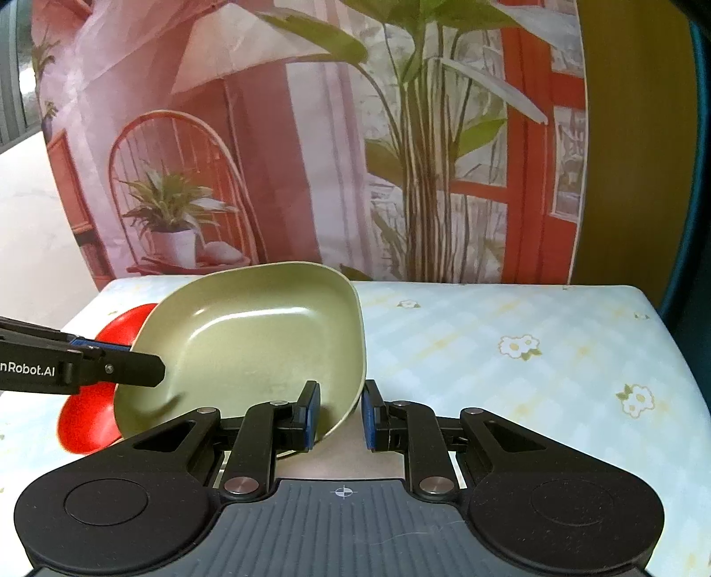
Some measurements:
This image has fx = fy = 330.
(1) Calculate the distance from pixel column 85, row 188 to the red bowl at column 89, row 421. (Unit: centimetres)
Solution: approximately 70.3 cm
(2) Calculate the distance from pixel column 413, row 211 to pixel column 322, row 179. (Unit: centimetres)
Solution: approximately 13.9 cm
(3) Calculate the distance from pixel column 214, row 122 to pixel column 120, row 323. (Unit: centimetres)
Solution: approximately 34.0 cm
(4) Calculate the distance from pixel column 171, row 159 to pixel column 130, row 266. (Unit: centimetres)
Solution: approximately 37.3 cm
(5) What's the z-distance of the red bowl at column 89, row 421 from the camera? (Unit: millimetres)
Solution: approximately 259 mm
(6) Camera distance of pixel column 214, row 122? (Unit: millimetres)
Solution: approximately 444 mm
